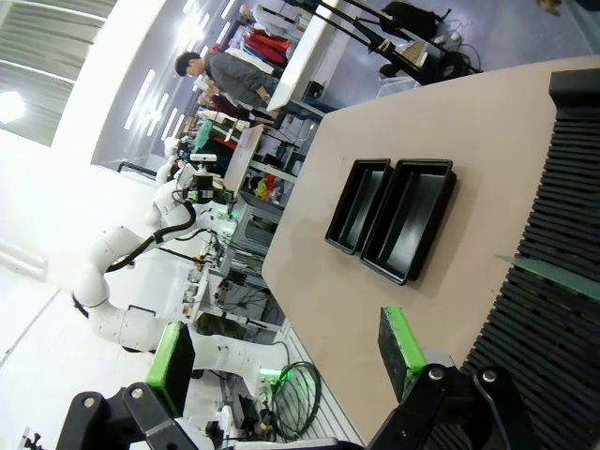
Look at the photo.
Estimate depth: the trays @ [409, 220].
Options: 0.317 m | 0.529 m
0.529 m
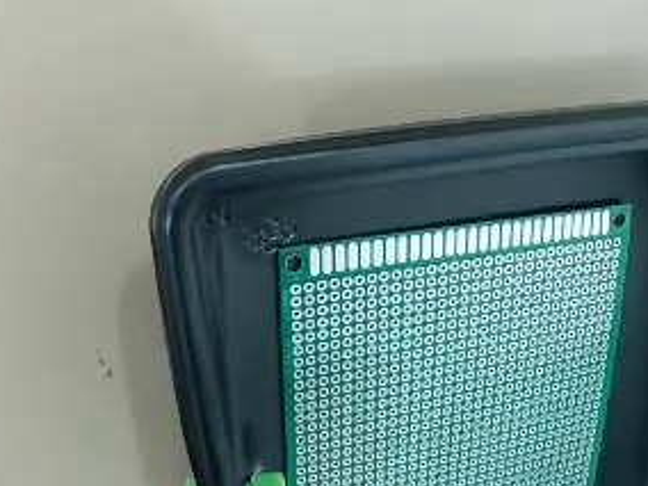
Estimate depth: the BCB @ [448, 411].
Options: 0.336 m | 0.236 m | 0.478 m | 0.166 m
0.166 m
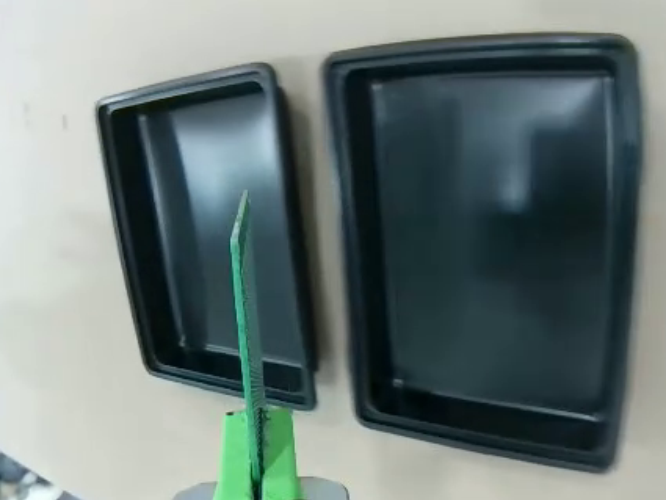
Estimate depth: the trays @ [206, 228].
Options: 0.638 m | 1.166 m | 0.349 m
0.349 m
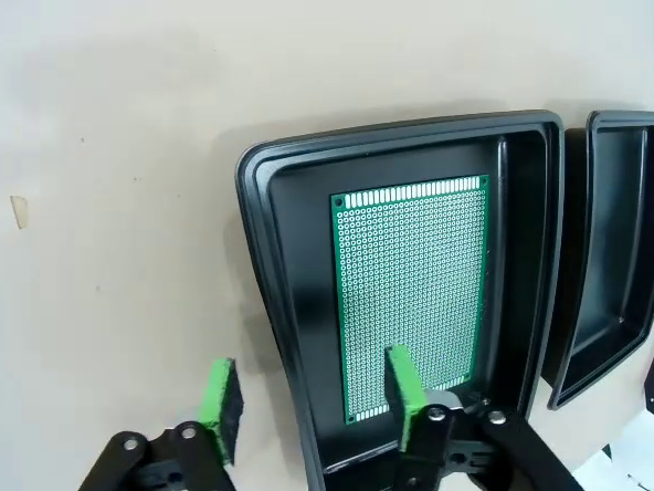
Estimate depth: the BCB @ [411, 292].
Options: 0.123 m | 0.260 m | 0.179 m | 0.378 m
0.179 m
